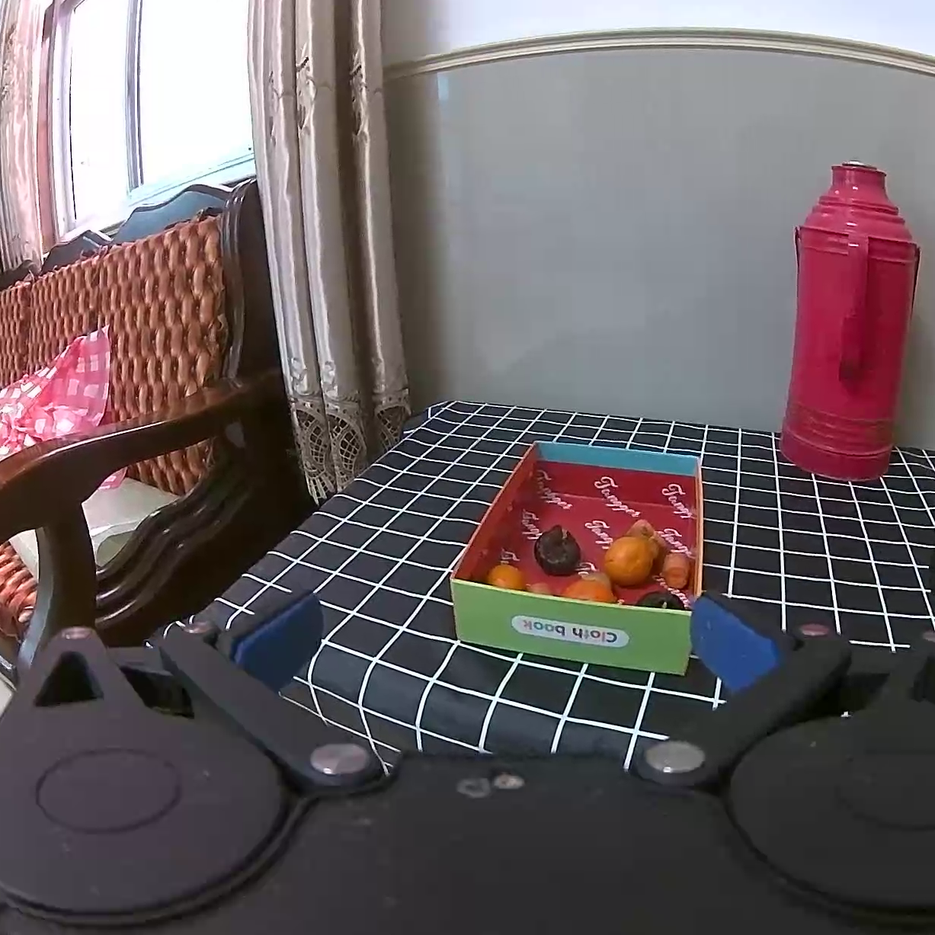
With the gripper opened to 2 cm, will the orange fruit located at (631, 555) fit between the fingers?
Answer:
no
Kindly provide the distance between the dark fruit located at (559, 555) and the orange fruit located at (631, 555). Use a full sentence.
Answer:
Between the dark fruit located at (559, 555) and the orange fruit located at (631, 555), the distance is 6 cm.
